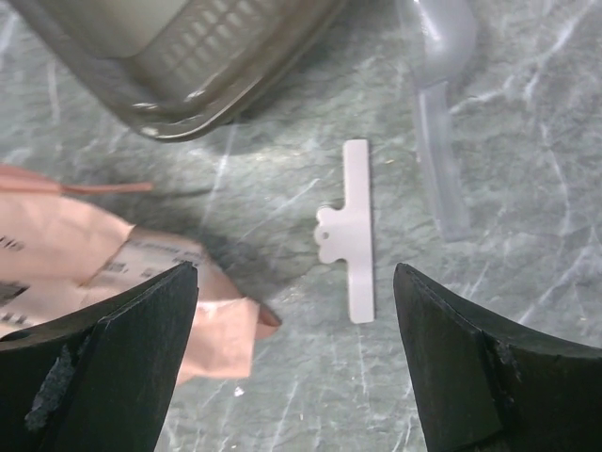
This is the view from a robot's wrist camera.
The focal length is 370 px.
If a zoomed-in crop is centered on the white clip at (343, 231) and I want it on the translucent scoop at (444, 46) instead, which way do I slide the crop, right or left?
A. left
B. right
B. right
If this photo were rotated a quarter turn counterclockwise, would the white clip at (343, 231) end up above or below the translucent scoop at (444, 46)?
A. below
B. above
A. below
